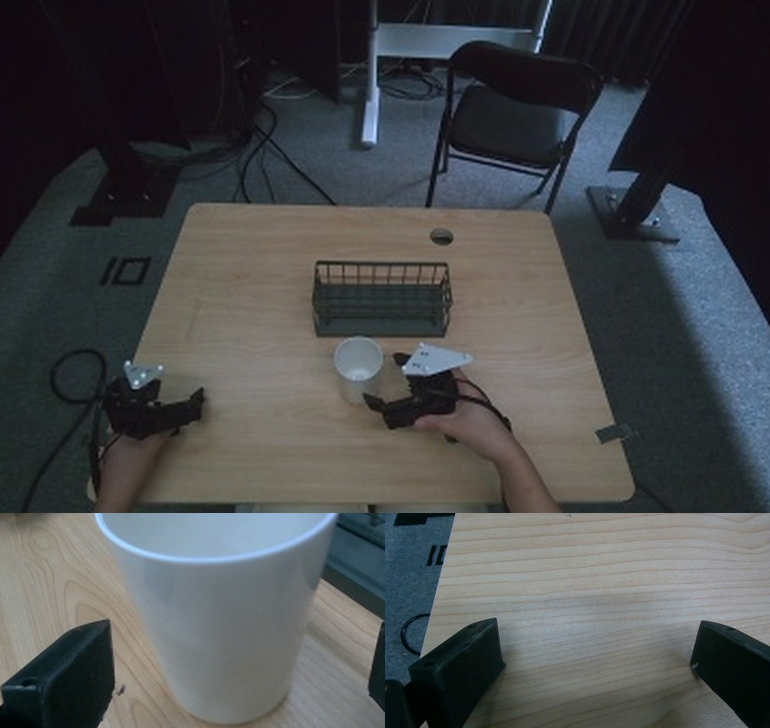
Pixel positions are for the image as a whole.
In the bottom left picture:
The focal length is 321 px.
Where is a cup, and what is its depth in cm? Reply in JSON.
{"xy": [222, 581], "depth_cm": 7.9}
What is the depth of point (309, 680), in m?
0.165
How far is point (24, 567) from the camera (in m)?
0.250
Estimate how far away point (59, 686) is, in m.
0.065
